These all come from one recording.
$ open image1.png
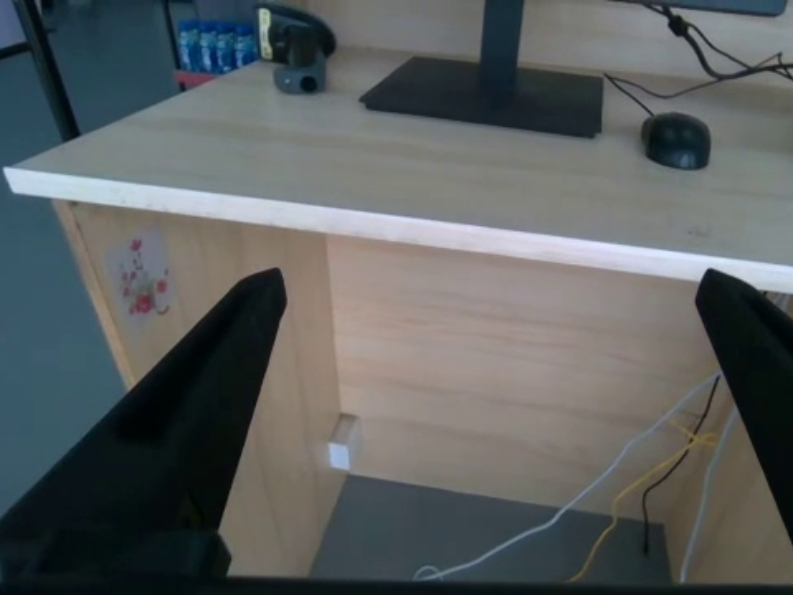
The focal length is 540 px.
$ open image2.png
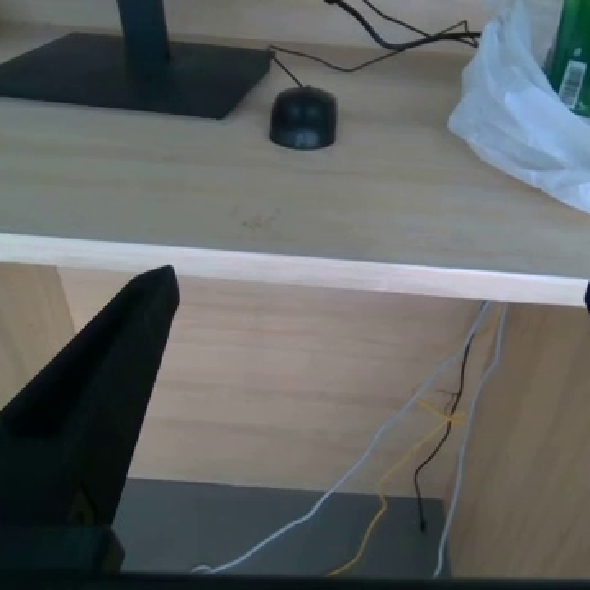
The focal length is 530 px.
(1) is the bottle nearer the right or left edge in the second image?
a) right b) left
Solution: a)
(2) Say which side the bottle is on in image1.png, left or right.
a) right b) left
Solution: b)
